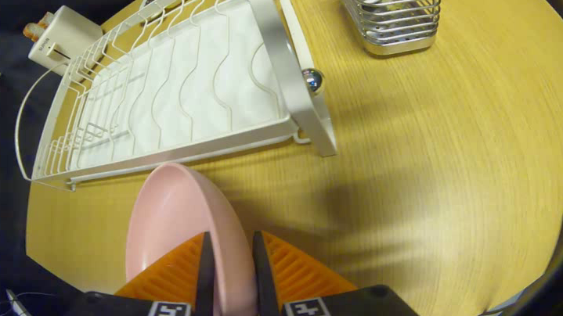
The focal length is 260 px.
**For this photo, is pixel 81,163 or pixel 354,260 closer to the camera?**
pixel 354,260

**For this photo, is pixel 312,150 or pixel 123,15 closer to the camera?**
pixel 312,150

**For this photo, is pixel 123,108 or pixel 327,260 closer to the camera?**
pixel 327,260

**What's the z-distance of pixel 410,67 from the camera? Round it.**
roughly 8 inches

**how far is pixel 410,67 from pixel 81,163 in real life
Round it.**
roughly 19 inches

**Distance between pixel 327,260 and pixel 123,108 please
Round it.**
roughly 14 inches

